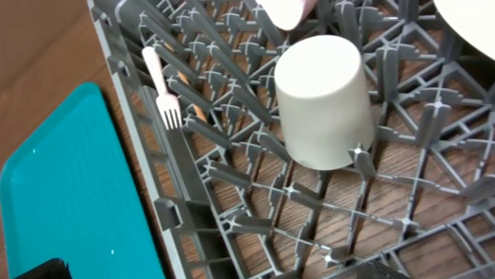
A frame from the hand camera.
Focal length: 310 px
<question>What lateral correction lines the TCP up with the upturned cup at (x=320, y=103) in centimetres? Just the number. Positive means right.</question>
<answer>7.0</answer>
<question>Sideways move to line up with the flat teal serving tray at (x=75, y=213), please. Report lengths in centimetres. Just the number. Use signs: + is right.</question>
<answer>-21.6</answer>
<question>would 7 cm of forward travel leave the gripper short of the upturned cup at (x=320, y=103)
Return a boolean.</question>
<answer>true</answer>
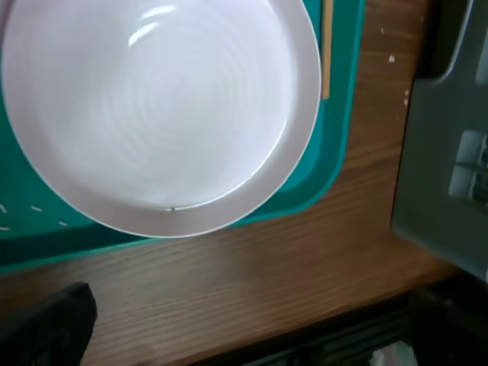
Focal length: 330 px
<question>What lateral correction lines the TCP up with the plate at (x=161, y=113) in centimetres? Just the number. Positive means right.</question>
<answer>-5.8</answer>
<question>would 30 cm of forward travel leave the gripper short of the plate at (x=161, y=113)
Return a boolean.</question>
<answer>false</answer>
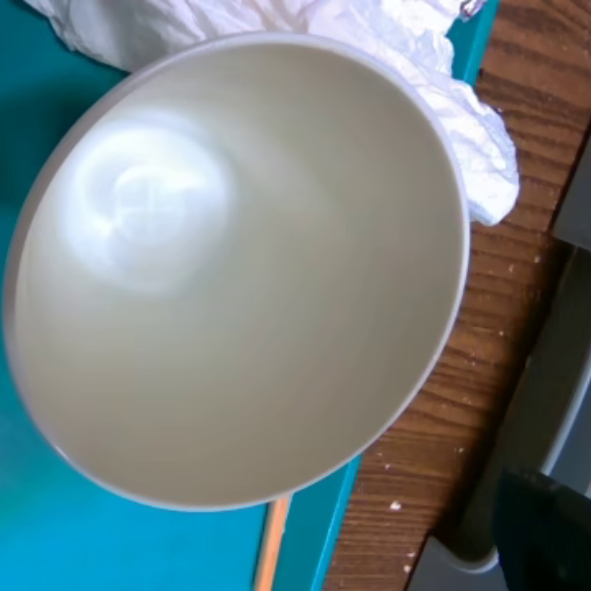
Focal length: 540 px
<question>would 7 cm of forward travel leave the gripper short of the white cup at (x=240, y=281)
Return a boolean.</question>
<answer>false</answer>
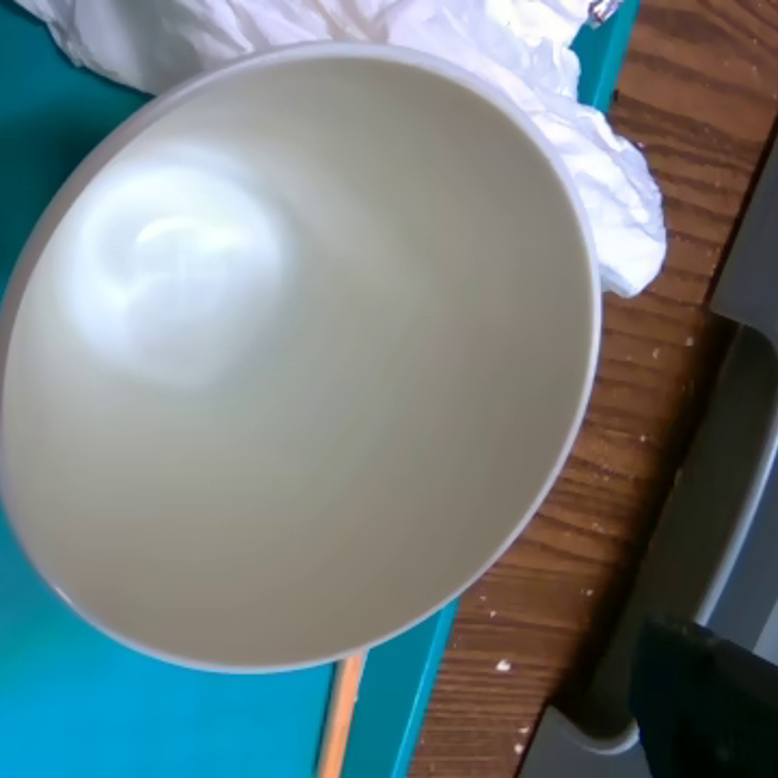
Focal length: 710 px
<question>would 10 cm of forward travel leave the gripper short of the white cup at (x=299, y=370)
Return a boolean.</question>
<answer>false</answer>
